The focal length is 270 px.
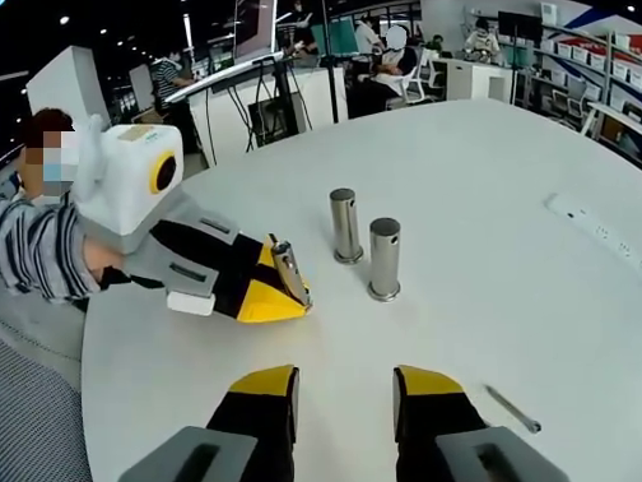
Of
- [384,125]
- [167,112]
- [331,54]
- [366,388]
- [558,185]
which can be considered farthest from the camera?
[167,112]

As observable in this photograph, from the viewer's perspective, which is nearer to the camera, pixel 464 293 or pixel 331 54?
pixel 464 293

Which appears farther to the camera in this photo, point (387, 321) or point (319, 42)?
point (319, 42)

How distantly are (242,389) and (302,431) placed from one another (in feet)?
0.262

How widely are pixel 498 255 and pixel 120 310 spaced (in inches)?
15.56

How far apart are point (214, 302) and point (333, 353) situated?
87 mm

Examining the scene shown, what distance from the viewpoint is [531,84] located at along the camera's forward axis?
121.52 inches

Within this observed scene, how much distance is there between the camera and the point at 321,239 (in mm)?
270

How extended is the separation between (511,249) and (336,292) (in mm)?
177

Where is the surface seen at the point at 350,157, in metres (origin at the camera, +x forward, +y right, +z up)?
(0.409, 0.046, 0.131)

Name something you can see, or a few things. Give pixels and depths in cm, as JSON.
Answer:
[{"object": "loose cotter pin", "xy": [515, 409], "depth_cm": 11.4}]

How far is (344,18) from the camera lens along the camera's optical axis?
1.261 meters

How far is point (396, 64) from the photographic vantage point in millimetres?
2083

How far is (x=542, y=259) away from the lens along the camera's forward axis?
0.655ft

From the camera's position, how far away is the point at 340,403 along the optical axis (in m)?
0.147

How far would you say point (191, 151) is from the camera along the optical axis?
10.629ft

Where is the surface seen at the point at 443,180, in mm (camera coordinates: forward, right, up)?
(325, 162, 81)

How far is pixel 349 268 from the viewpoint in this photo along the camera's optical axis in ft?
0.767
